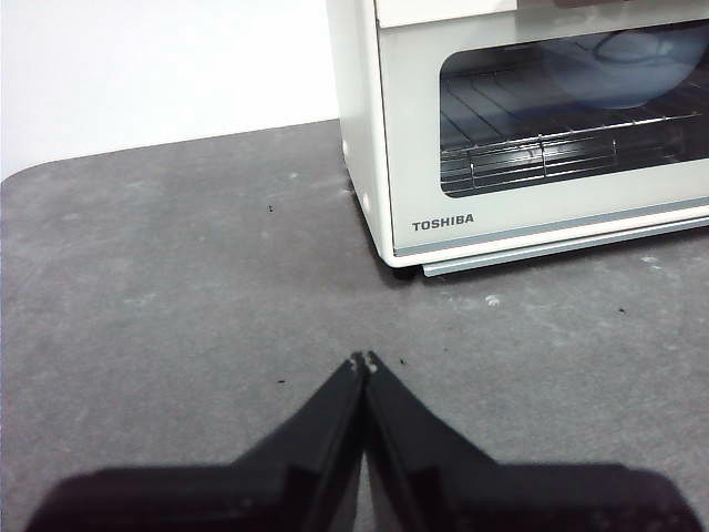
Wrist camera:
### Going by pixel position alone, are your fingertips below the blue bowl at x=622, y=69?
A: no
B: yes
B

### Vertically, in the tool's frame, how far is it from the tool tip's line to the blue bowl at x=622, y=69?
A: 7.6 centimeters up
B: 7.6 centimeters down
A

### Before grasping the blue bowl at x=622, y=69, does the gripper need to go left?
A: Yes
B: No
B

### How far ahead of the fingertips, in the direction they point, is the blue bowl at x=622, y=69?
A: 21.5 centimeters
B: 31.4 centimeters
A

